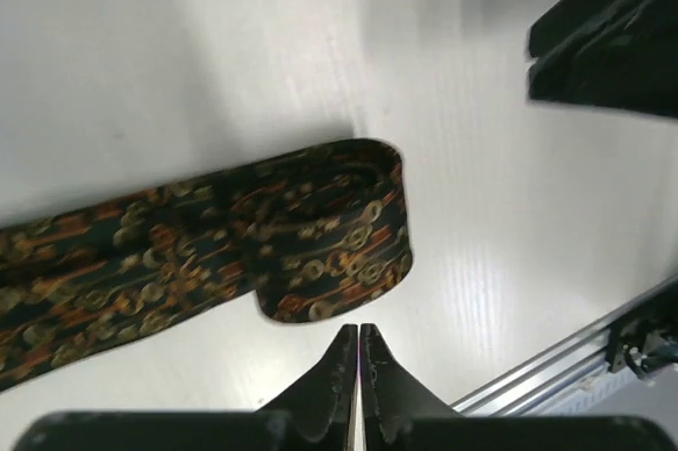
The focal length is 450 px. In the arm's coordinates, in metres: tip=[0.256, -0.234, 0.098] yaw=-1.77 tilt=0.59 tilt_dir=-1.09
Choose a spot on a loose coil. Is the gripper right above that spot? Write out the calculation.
Loose coil: at (326, 244)
Where the gripper would land: (313, 284)
Error right in the image ≈ 0.006 m
Error up in the image ≈ 0.016 m
Image right, in the arm's axes = (cos(yaw), sin(yaw)) = (cos(-1.77), sin(-1.77)) = (-0.198, -0.980)
Image up, in the arm's axes = (-sin(yaw), cos(yaw)) = (0.980, -0.198)
Move = error right × image right + error up × image up = 0.006 × (-0.198, -0.980) + 0.016 × (0.980, -0.198) = (0.014, -0.009) m
Goal = tip + move = (0.256, -0.234) + (0.014, -0.009) = (0.270, -0.243) m
Length of the move = √(0.014² + (-0.009)²) = 0.017 m
Lined up (within 0.02 m)? 0.017 < 0.02, so yes
